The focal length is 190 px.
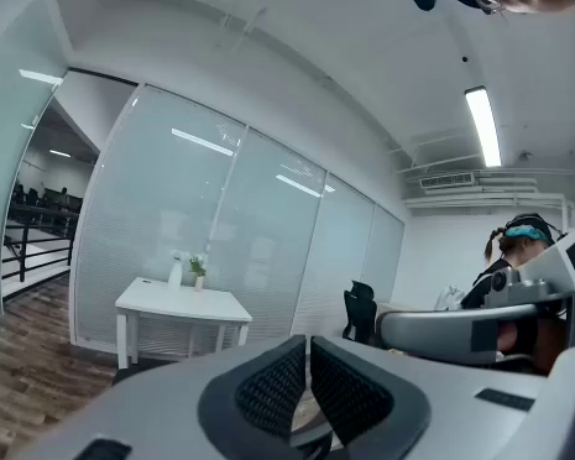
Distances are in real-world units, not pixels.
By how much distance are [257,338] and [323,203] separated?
1.71 metres

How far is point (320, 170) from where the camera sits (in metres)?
2.22

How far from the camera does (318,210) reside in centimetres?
219.6

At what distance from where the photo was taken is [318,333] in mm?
2182

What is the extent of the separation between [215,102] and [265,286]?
6.161ft

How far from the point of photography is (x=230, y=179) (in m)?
1.70

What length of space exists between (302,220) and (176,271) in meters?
1.34

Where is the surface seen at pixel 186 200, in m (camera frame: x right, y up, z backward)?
(-0.857, 0.255, -1.509)

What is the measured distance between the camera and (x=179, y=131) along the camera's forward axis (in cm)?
146.3

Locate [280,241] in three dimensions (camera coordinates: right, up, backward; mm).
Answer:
(-79, -121, -1944)

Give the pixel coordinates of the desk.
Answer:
(181, 302)

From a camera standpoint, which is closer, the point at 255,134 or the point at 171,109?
the point at 171,109

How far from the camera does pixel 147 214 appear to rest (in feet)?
4.42

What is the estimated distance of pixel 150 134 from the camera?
1337mm

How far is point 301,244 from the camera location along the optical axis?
2075 millimetres

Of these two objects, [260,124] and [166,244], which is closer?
[166,244]

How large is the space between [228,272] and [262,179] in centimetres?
95.3

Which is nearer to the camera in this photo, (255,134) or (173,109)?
(173,109)
